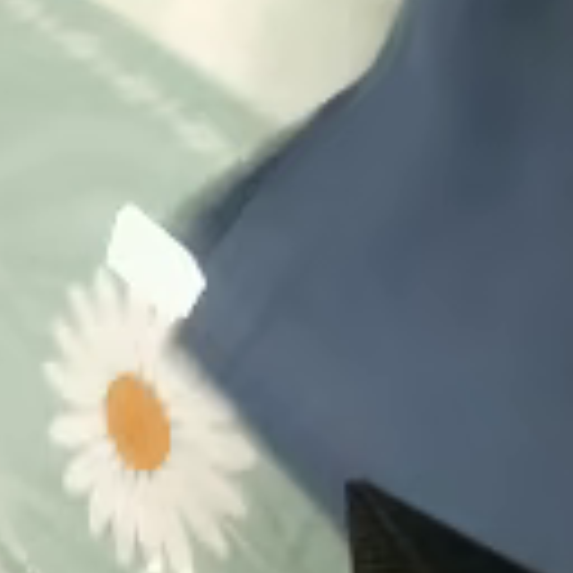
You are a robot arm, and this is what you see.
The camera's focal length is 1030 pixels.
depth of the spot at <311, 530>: 334 millimeters
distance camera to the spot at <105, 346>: 395 millimeters
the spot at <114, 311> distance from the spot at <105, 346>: 18 millimeters
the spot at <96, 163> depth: 374 millimeters
